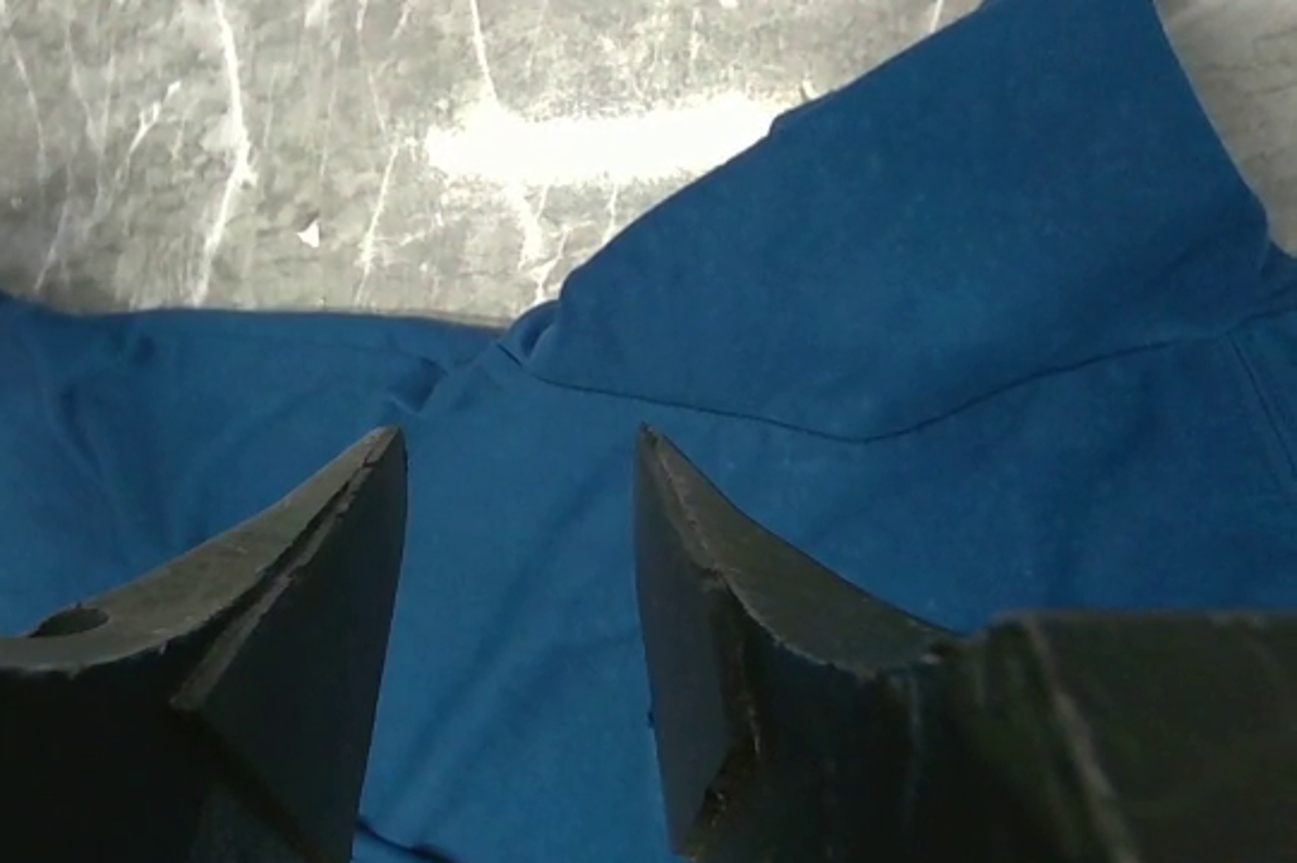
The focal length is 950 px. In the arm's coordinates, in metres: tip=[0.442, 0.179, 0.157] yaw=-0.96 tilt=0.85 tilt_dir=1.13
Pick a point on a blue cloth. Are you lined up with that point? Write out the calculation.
Blue cloth: at (969, 327)
Where the gripper would land if lowered vertically: (753, 339)
Gap right in the picture ≈ 0.054 m
Gap up in the picture ≈ 0.009 m
Picture right, in the arm's axes = (cos(yaw), sin(yaw)) = (cos(-0.96), sin(-0.96)) = (0.574, -0.819)
Picture up, in the arm's axes = (-sin(yaw), cos(yaw)) = (0.819, 0.574)
Move = gap right × picture right + gap up × picture up = 0.054 × (0.574, -0.819) + 0.009 × (0.819, 0.574) = (0.038, -0.039) m
New position = tip + move = (0.442, 0.179) + (0.038, -0.039) = (0.480, 0.140) m
Length of the move = √(0.038² + (-0.039)²) = 0.054 m
Lined up (within 0.02 m)? 0.054 ≥ 0.02, so no
